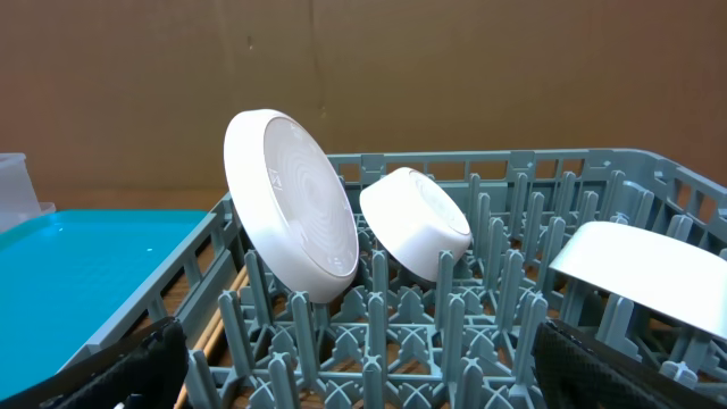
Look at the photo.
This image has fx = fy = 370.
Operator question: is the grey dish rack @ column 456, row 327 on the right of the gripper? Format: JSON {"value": true}
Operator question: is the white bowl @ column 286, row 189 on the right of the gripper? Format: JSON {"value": false}
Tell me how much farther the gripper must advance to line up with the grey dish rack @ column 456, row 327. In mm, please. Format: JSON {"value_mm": 119}
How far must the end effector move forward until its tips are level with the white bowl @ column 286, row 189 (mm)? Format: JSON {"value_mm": 192}
